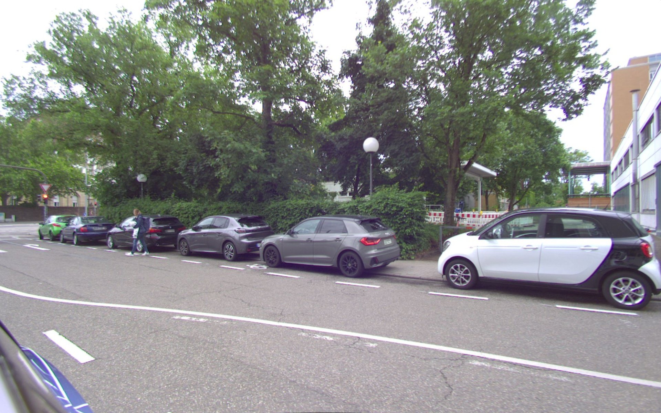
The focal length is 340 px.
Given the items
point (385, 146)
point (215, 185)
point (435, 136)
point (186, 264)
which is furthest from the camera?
point (215, 185)

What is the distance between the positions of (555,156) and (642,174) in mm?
17945

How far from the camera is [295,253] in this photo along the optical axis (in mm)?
8884

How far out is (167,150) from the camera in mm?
22264

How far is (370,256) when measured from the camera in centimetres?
766

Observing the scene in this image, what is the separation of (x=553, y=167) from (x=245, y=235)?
4224 cm

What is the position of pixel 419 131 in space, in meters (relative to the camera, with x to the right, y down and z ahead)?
(4.37, -3.30, 15.91)

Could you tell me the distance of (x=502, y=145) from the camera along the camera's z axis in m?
16.2

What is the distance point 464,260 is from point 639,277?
2.49 meters

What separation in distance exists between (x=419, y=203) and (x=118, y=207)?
20133mm

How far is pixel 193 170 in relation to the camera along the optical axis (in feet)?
54.1

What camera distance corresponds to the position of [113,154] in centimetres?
2557

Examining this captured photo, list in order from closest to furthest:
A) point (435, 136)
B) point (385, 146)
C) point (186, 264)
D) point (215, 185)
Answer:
point (186, 264) → point (385, 146) → point (435, 136) → point (215, 185)

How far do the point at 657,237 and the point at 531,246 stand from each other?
1.64 m

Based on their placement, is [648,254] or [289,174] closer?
[648,254]

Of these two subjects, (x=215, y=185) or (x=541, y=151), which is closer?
(x=215, y=185)

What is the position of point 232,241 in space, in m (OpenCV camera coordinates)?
(-2.86, 1.08, 10.63)

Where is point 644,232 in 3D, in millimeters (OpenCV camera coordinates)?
(4813, 398, 5185)

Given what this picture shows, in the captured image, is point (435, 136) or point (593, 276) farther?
point (435, 136)

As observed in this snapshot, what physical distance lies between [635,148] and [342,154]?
25.8 metres

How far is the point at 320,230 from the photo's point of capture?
850 centimetres

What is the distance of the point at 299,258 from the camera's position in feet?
28.9

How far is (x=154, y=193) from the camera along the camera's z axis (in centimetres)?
2683
